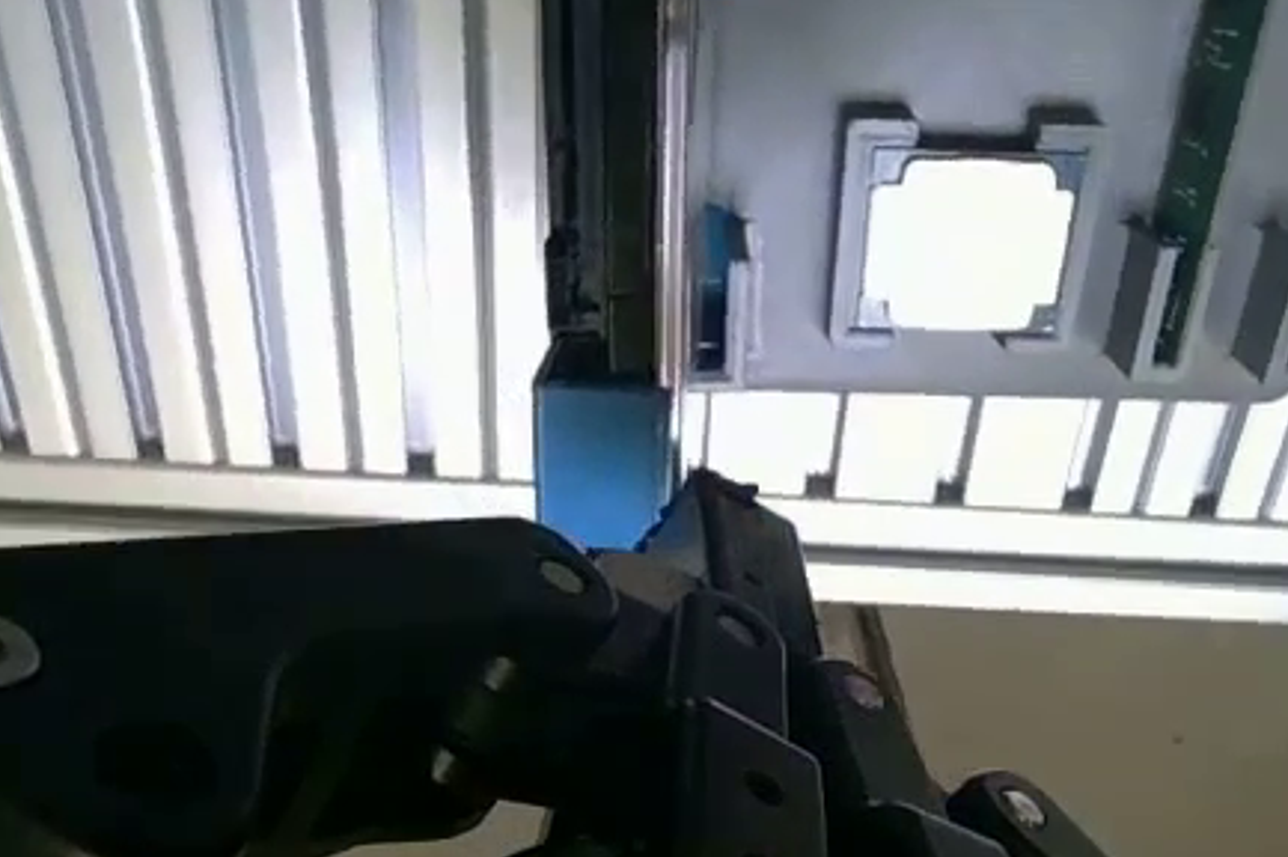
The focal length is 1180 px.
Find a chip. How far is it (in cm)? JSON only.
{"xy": [971, 242], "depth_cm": 29.2}
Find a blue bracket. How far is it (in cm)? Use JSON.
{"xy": [605, 456], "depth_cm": 17.3}
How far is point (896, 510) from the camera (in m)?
0.356
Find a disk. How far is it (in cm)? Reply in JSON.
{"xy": [605, 129], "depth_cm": 15.5}
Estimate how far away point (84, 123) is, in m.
0.299
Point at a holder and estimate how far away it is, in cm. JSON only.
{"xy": [986, 10], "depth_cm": 27.6}
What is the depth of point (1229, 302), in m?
0.311
